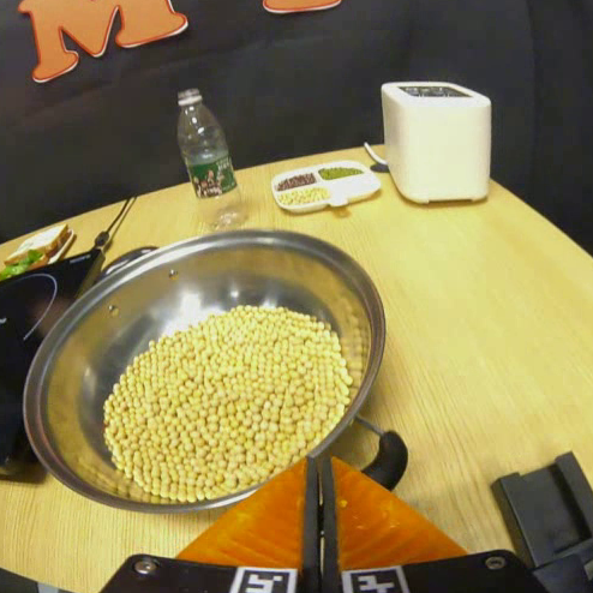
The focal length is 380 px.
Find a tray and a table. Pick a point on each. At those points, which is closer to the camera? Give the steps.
Tray: pixel (324, 184), depth ≈ 54.8 cm
Table: pixel (541, 337), depth ≈ 27.6 cm
Comparison: 27.6 < 54.8
Answer: table
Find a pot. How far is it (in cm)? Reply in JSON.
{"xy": [203, 367], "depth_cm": 28.2}
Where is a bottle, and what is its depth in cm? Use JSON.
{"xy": [204, 155], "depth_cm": 43.9}
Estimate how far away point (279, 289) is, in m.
0.32
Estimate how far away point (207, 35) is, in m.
0.57
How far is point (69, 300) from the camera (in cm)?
34.9
